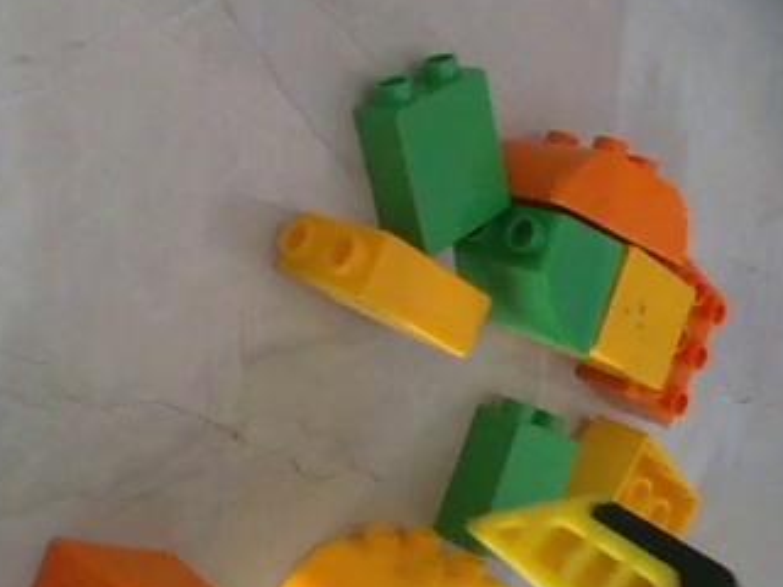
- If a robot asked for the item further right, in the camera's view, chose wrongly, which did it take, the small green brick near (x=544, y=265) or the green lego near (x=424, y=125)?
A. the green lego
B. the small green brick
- A. the green lego
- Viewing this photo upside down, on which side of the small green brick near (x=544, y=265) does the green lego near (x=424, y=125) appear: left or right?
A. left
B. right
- B. right
